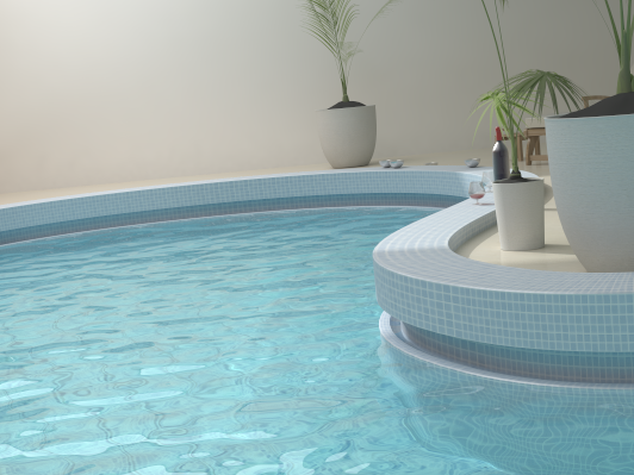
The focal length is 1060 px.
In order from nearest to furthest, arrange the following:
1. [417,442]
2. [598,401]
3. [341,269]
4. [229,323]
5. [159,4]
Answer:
[417,442] < [598,401] < [229,323] < [341,269] < [159,4]

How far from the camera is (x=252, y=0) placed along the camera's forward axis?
40.1ft

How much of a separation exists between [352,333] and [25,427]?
1554 mm

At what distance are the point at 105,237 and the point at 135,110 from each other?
3.41 m

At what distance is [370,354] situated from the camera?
437cm

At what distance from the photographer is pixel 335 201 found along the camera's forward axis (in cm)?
1002

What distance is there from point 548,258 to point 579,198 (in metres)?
0.73

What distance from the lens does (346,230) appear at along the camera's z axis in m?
8.29

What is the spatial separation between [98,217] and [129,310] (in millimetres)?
4390

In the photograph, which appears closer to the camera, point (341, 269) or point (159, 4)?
point (341, 269)

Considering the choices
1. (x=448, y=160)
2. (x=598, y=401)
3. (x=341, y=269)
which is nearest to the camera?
(x=598, y=401)

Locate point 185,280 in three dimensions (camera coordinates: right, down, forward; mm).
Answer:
(-828, 269, 6662)

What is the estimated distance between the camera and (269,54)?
1232cm

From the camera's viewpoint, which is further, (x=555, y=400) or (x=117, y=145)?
(x=117, y=145)

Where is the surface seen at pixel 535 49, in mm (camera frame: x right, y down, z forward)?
(2551, -2197, 12257)

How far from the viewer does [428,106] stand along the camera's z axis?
12367mm

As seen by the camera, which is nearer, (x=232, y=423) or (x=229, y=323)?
(x=232, y=423)

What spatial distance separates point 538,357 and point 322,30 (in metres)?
8.97

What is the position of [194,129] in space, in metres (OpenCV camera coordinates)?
(-1.44, -1.28, 12.45)

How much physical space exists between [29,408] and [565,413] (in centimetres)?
201

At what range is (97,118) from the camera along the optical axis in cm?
1245

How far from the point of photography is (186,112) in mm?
12428

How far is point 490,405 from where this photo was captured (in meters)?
3.53
